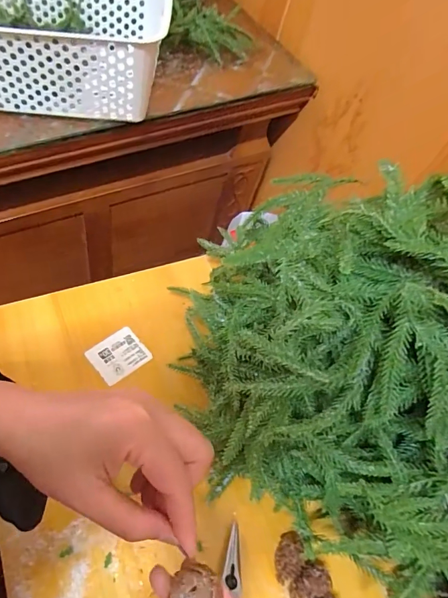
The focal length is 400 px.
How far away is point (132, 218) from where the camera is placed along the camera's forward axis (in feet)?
2.655

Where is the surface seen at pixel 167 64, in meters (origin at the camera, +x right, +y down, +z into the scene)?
(-0.108, -0.386, 0.713)

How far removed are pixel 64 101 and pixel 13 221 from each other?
0.215 m

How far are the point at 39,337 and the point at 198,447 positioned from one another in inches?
11.51

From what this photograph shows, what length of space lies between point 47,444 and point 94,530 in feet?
0.621

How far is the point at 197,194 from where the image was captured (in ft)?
2.829

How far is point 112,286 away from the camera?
0.464 m

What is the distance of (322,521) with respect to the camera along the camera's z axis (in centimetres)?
37.1

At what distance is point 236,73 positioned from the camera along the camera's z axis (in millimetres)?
728

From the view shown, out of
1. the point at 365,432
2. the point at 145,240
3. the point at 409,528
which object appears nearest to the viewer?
the point at 409,528

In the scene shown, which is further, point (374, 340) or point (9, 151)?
point (9, 151)

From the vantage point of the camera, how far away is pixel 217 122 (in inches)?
27.60

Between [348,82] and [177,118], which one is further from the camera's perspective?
[348,82]

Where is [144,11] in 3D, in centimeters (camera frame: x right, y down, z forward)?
(-13.6, -43.7, 65.4)

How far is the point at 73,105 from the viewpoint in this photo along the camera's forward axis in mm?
557

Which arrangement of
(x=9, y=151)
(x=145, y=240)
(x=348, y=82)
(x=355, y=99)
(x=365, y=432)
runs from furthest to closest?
(x=145, y=240) > (x=348, y=82) > (x=355, y=99) > (x=9, y=151) > (x=365, y=432)

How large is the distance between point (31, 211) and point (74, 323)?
0.321m

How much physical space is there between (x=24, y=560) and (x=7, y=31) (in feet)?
1.887

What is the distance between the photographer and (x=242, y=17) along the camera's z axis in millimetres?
814

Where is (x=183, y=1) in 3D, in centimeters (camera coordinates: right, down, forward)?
(-9.2, -54.2, 80.5)

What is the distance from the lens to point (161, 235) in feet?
2.938

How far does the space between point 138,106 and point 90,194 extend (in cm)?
18.6

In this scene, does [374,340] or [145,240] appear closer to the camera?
[374,340]
